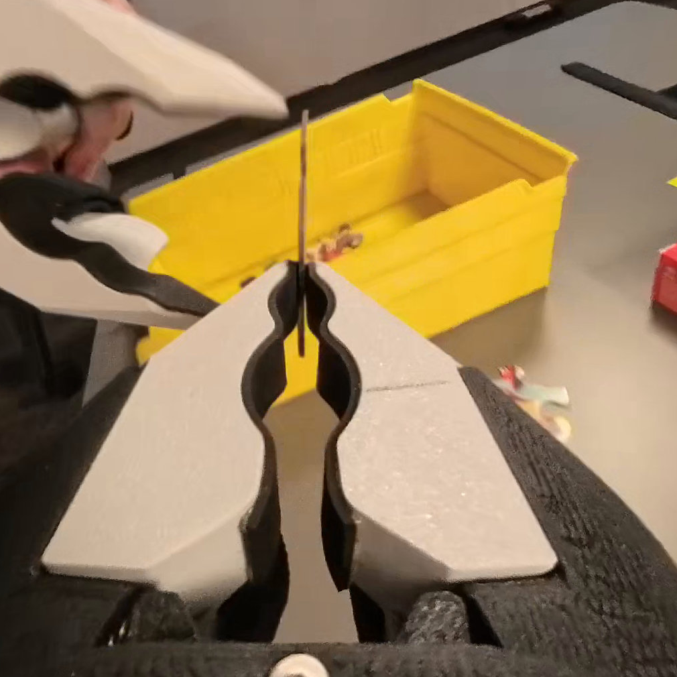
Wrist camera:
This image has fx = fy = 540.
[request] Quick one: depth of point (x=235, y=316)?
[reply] About 109 millimeters.
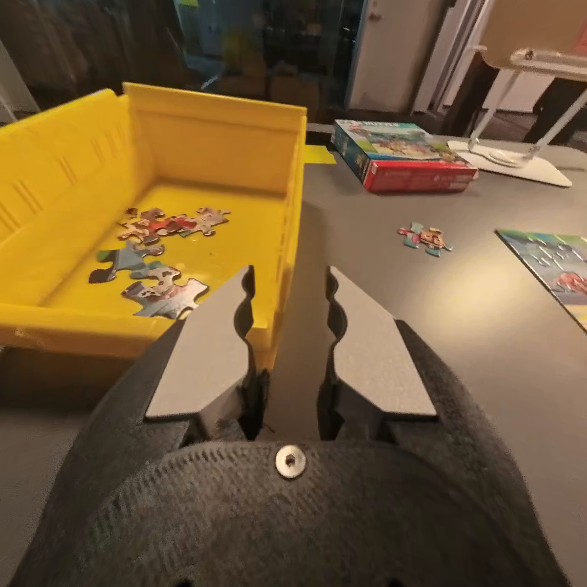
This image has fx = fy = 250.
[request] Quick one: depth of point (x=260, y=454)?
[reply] About 51 millimeters.
